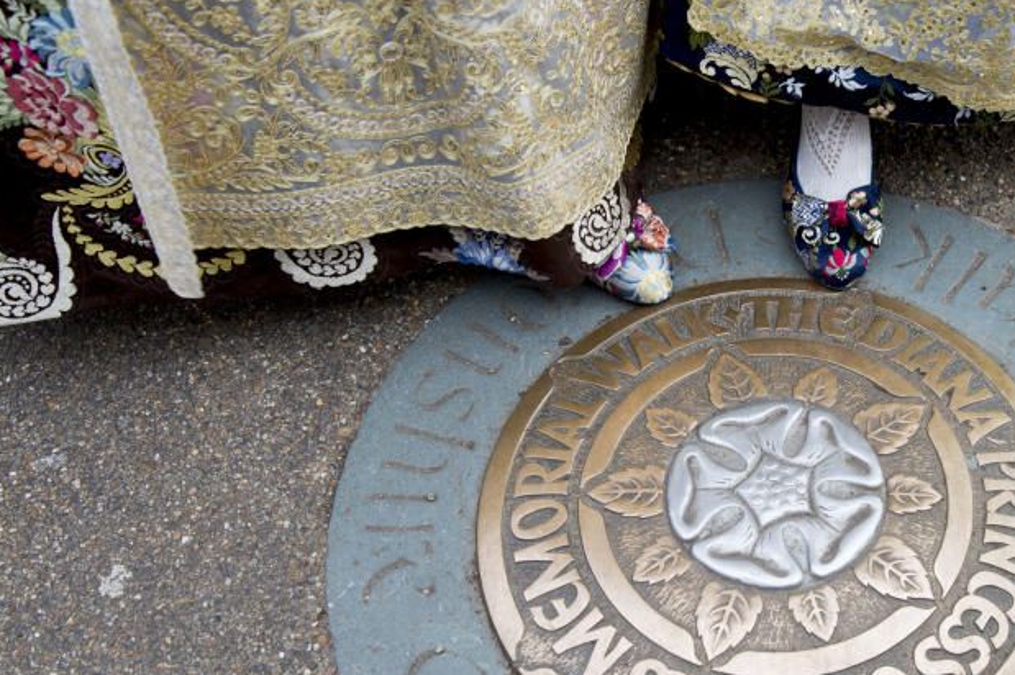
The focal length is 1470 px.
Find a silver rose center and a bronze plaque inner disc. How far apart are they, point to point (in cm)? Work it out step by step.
Silver rose center: at (776, 493), depth ≈ 123.9 cm
Bronze plaque inner disc: at (774, 541), depth ≈ 122.0 cm
Gap across the image ≈ 3.9 cm
Depth gap = 123.9 − 122.0 = 1.9 cm
Distance = √(gap across the image² + depth gap²) = √(3.9² + 1.9²) = 4.3 cm
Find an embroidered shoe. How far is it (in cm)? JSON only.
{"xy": [609, 249], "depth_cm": 130.9}
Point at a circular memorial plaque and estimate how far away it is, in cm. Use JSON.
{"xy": [781, 590], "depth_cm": 119.8}
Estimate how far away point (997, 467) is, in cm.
125.1
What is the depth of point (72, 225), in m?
1.228
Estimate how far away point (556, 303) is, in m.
1.348
